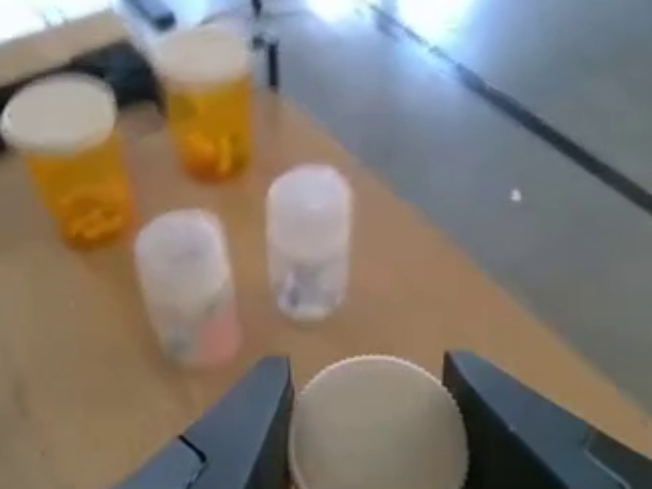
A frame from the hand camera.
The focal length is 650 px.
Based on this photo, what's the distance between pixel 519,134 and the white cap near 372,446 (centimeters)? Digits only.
202.6
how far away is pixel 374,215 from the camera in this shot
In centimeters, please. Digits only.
31.9
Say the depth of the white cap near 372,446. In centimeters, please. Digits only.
8.4
